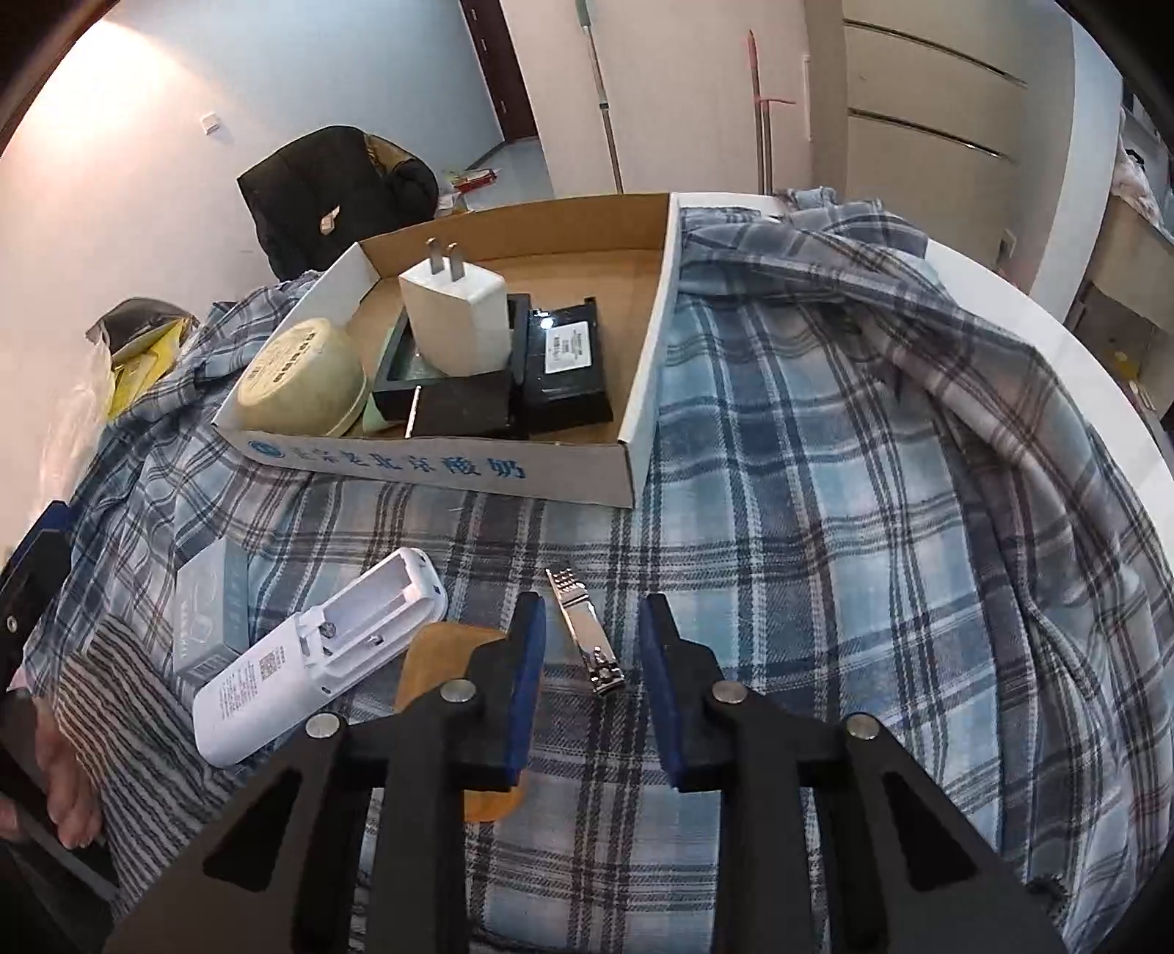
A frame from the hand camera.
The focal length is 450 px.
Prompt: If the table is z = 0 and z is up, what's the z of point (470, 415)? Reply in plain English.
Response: Point (470, 415) is 2.9 centimetres above the table.

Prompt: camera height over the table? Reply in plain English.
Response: The camera is 14.0 centimetres above the table.

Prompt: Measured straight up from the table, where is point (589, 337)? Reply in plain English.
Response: Relative to the table, the height of point (589, 337) is 1.8 centimetres.

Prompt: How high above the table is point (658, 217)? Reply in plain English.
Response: Relative to the table, the height of point (658, 217) is 2.8 centimetres.

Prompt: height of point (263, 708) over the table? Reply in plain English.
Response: Point (263, 708) is 1.9 centimetres above the table.

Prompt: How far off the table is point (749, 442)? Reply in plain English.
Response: Measured up from the table, point (749, 442) is at 0.0 centimetres.

